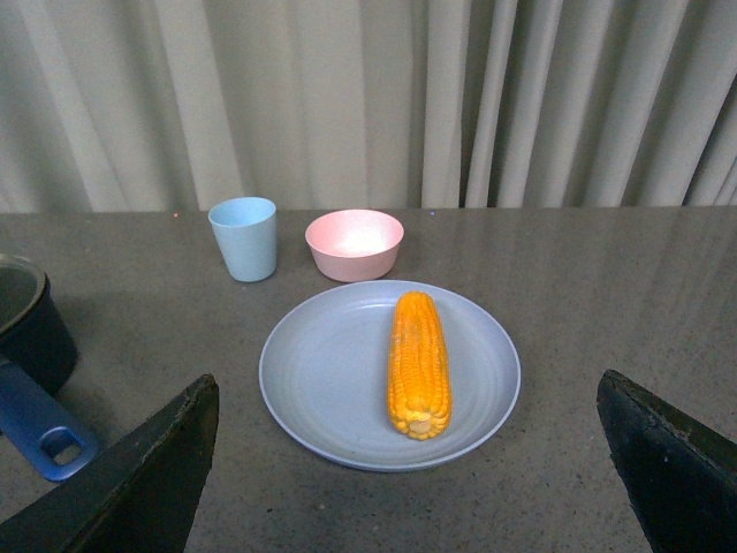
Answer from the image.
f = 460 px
Question for the scene: gripper goes 8 centimeters ahead in its facing direction — is the corn still beyond it? Write 1 for yes and 0 for no.

1

Given the gripper's current pointing direction, how far ahead of the fingertips is the pot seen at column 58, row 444 in centimeters?

approx. 10 centimeters

Could you tell me the side and height adjustment to line the gripper up with the corn in centimeters?

3 centimeters right, 17 centimeters down

Say whether the cup seen at column 257, row 250 is less than 100 centimeters from the pincer tips. Write 1 for yes and 0 for no.

1

Relative to the gripper, how far over to the left or right is the plate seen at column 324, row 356 in centimeters?

5 centimeters left

